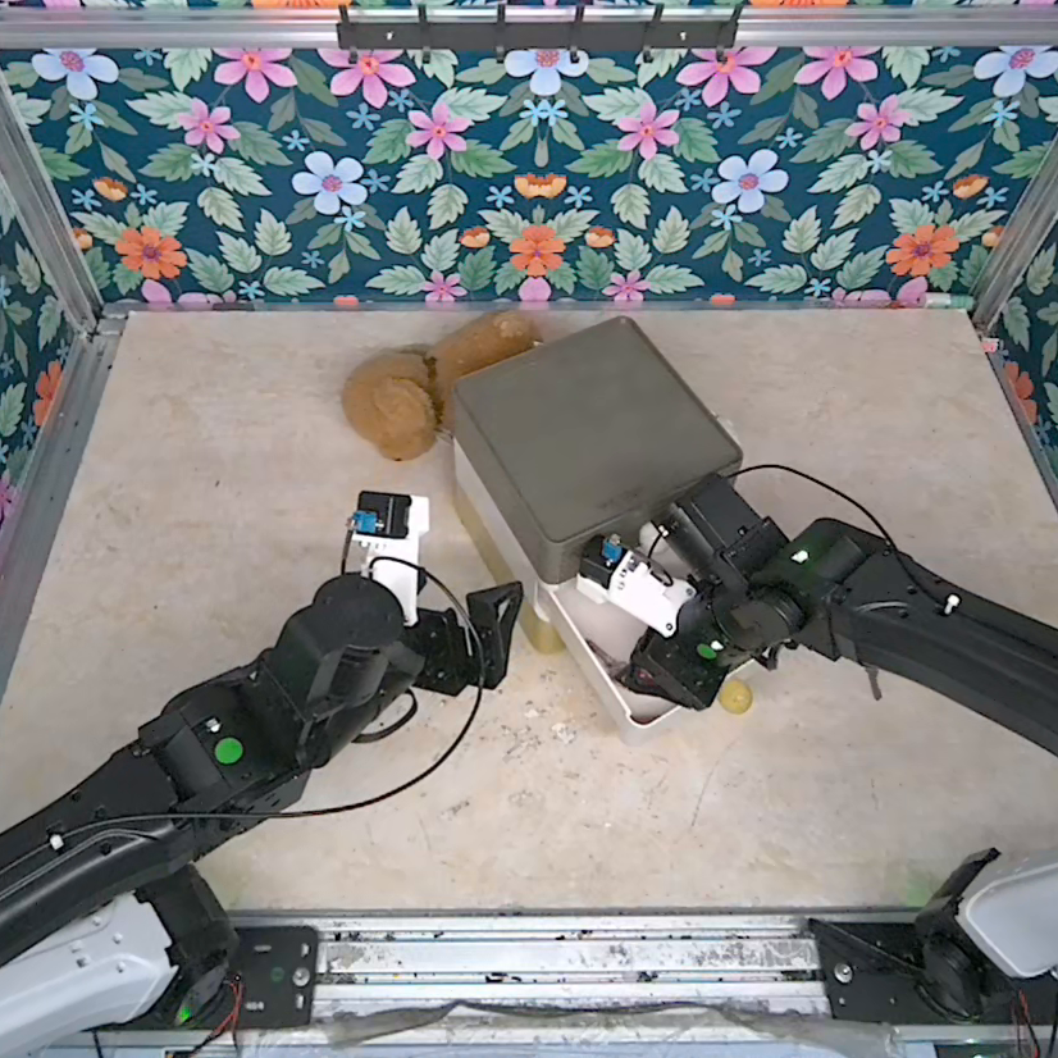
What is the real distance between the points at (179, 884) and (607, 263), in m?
0.843
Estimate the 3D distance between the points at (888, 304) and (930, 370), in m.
0.119
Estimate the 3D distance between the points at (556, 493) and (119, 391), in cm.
64.0
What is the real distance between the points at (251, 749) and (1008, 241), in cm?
107.9
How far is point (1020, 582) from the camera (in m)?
0.989
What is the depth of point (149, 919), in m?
0.643
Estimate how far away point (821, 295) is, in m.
1.261
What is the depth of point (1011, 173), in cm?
111.6
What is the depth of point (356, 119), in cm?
105.4
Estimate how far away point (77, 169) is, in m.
1.105
